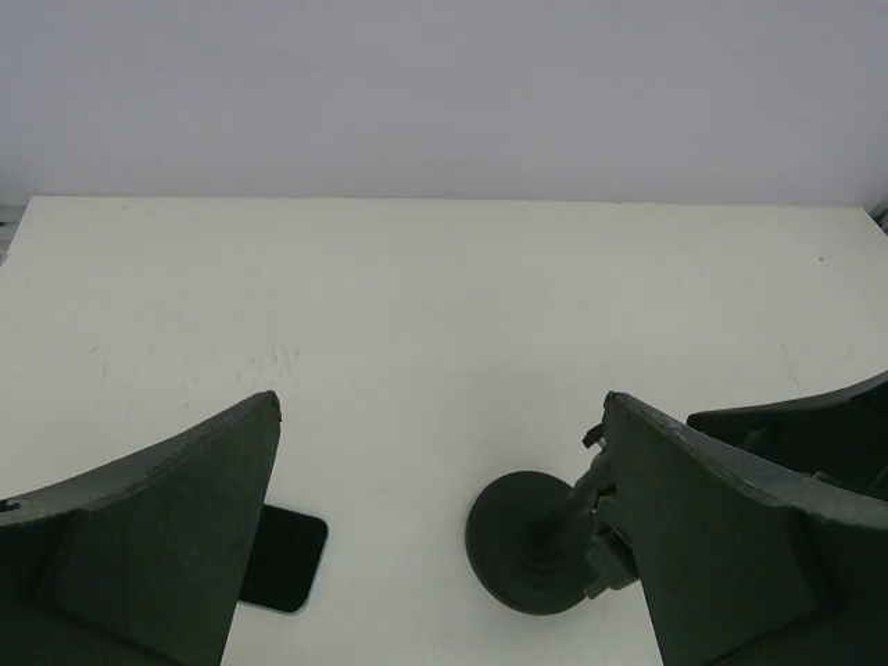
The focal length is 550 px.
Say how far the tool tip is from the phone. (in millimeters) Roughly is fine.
Distance is 313 millimeters.
